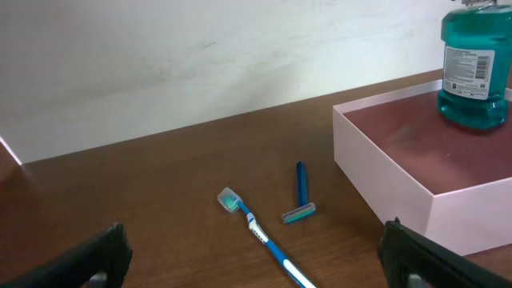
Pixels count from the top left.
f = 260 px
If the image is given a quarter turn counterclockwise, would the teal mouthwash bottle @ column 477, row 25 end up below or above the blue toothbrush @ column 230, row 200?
Above.

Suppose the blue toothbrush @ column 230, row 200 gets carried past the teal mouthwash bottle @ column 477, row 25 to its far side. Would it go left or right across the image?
Right.

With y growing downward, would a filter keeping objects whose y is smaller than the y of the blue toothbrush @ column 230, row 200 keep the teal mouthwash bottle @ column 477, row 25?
Yes.

